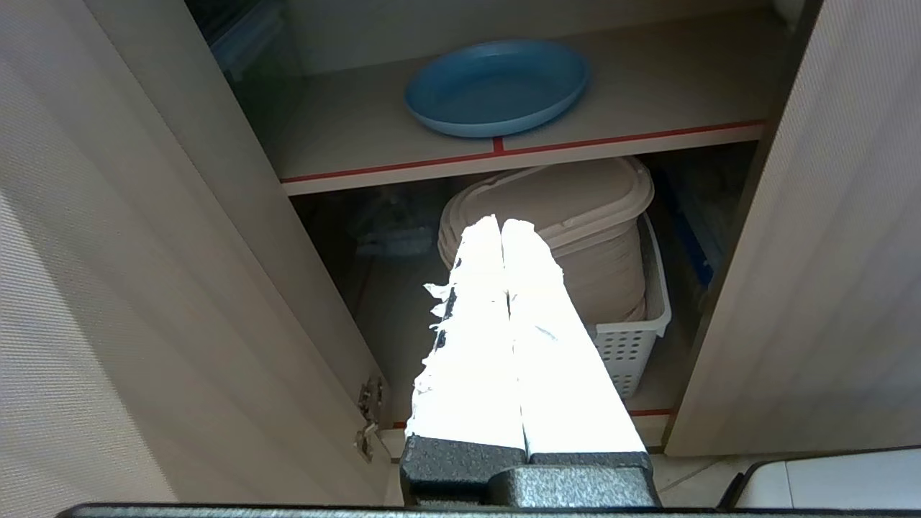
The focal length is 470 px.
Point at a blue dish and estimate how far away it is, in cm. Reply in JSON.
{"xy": [497, 87], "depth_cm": 53.2}
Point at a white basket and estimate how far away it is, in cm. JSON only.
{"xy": [624, 340], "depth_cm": 56.6}
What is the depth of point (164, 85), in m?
0.318
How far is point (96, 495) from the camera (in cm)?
25.8
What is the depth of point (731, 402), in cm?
54.1
